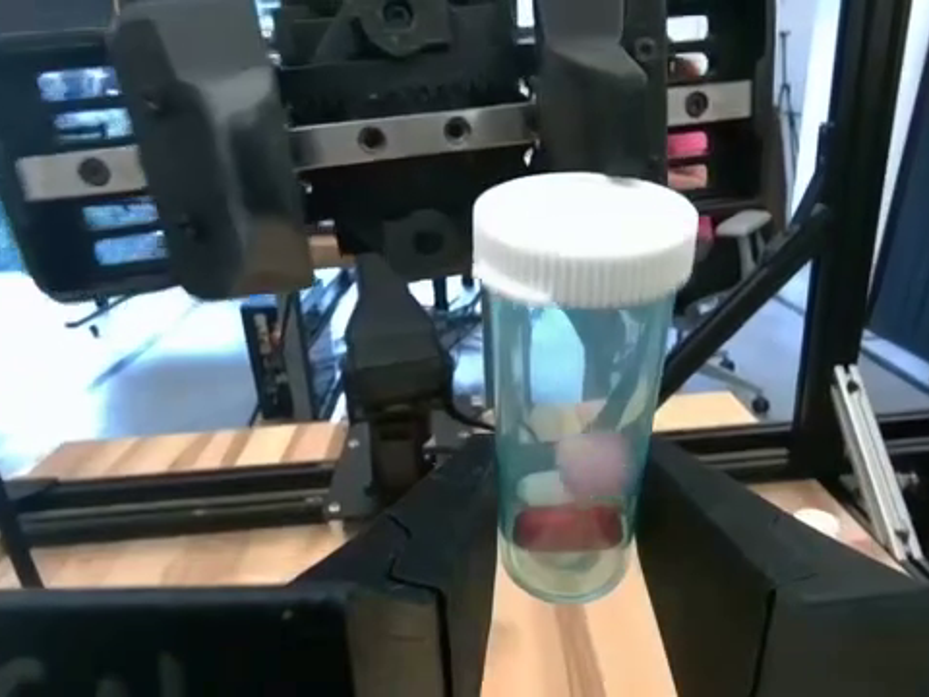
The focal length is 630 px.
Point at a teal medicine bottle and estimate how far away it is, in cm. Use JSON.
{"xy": [575, 388], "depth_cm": 8.1}
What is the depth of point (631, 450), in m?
0.088
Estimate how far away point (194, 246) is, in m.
0.131
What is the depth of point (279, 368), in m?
2.323
